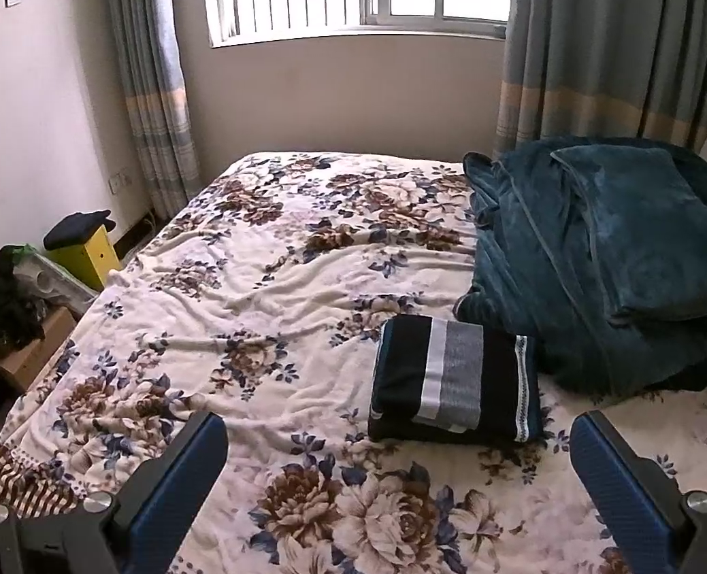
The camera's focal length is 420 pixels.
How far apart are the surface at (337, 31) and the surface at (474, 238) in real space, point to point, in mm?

Estimated: 1165mm.

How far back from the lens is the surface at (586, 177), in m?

Approximately 0.986m.

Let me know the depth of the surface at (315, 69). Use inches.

Its depth is about 65.8in.

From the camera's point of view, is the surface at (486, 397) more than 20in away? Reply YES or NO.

YES

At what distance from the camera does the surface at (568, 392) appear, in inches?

Looks like 29.5in.

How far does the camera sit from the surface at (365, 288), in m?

Somewhere near 1.033m.

